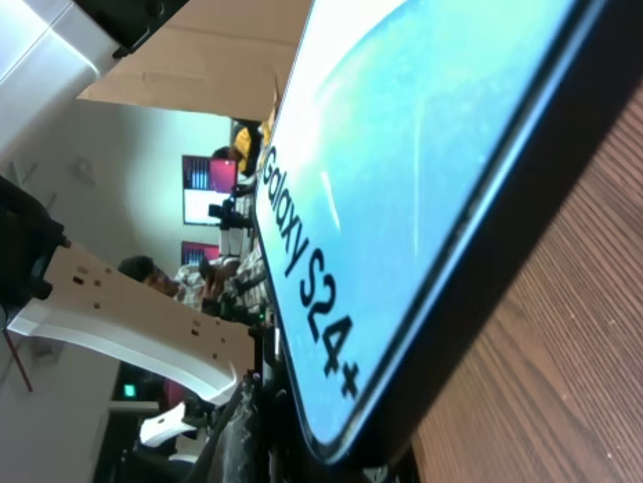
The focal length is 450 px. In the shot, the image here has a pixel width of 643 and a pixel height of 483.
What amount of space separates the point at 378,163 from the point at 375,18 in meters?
0.024

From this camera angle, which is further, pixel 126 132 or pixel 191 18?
pixel 126 132

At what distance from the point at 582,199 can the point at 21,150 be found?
28.9 centimetres

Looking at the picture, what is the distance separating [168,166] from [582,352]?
146.33 inches

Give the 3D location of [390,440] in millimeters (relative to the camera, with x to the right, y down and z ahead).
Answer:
(7, 21, 48)

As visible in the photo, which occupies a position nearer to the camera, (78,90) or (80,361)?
(78,90)

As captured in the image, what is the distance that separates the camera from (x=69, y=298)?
1.001 feet

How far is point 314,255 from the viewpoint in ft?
0.218

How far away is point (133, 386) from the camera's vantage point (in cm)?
384.5

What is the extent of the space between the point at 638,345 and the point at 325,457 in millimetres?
199

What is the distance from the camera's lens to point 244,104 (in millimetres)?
791

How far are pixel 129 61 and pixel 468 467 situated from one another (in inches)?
29.15

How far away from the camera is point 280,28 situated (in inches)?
28.44

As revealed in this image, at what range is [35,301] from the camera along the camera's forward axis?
291 mm

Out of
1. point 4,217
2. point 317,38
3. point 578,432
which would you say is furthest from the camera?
point 4,217

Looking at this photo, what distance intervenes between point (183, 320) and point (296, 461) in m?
0.332

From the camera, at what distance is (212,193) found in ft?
8.390

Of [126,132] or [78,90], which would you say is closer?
[78,90]

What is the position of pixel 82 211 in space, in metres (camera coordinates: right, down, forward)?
(-2.052, -0.262, 3.698)

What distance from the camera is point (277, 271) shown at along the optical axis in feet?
0.267

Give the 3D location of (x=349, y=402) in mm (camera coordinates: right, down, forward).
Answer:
(3, 17, 48)

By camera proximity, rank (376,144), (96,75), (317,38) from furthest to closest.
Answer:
(96,75), (317,38), (376,144)

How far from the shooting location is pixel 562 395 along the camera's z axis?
0.781 feet
